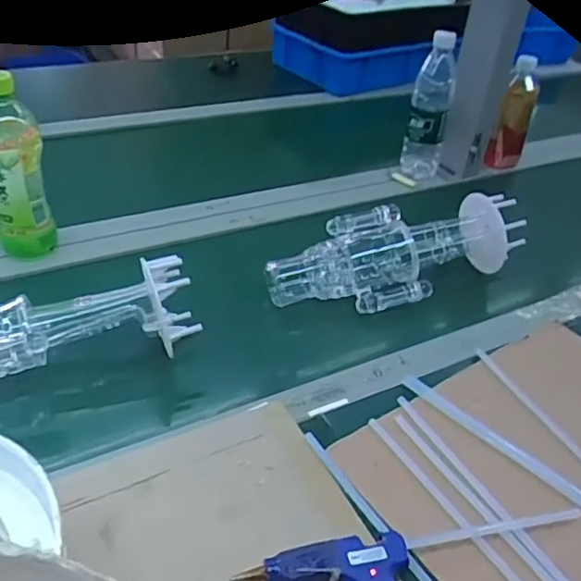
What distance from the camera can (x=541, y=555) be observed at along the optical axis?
48.7cm

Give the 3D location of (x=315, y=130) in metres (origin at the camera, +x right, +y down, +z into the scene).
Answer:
(0.056, -0.351, 1.340)

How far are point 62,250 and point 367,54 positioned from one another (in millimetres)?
781

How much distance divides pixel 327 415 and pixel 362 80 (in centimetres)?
89.7

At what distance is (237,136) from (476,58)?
628mm

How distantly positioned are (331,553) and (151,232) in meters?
0.50

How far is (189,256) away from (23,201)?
204mm

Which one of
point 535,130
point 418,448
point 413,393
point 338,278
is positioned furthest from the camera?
point 535,130

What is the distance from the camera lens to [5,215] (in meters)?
0.72

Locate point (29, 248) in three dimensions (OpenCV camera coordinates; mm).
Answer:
(-318, -51, 743)

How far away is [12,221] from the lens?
0.73 metres

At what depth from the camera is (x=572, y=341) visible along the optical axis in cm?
74.8

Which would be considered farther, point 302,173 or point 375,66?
point 302,173

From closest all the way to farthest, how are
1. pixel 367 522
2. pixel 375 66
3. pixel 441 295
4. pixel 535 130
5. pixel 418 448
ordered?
pixel 367 522 → pixel 418 448 → pixel 441 295 → pixel 375 66 → pixel 535 130

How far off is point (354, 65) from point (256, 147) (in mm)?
297

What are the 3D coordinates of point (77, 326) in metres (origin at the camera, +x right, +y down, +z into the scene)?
(-0.213, 0.036, 0.608)

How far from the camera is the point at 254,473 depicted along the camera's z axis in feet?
1.73

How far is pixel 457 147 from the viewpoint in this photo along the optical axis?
103.7 cm

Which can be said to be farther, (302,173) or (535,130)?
(535,130)

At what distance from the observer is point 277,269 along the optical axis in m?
0.72

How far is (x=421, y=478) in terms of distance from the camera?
21.21 inches

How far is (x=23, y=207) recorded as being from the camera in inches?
28.30
